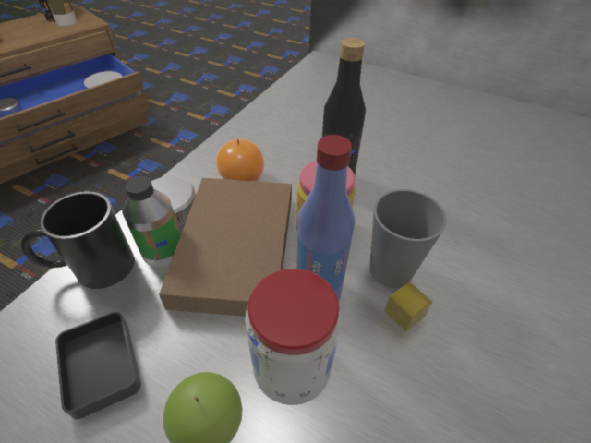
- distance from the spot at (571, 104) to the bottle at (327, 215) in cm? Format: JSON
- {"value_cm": 72.8}
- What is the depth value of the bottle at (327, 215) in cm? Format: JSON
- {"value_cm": 37.7}
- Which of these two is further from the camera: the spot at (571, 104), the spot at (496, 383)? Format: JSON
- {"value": "spot at (571, 104)"}
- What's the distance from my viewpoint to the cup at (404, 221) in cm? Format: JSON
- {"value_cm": 50.8}
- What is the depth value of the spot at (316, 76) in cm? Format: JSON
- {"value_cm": 91.0}
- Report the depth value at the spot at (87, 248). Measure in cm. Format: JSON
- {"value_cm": 45.1}
